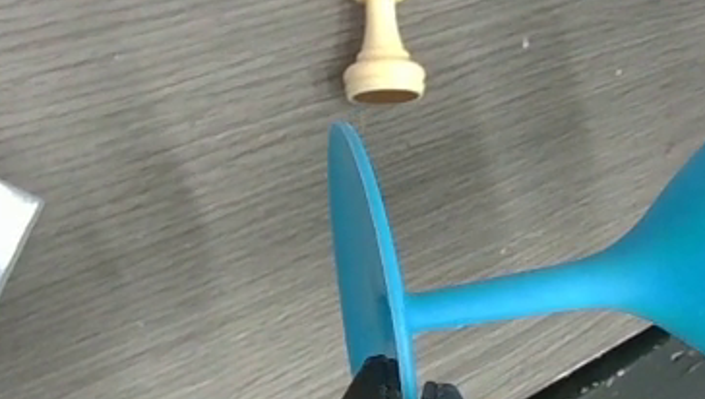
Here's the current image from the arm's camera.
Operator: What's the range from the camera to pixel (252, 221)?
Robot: 10.4 in from the camera.
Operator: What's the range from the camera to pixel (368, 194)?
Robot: 5.9 in from the camera.
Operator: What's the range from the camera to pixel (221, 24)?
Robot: 10.3 in from the camera.
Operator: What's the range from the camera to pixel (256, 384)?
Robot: 10.3 in from the camera.
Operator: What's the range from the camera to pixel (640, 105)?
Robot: 13.6 in from the camera.
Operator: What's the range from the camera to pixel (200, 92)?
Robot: 10.1 in from the camera.
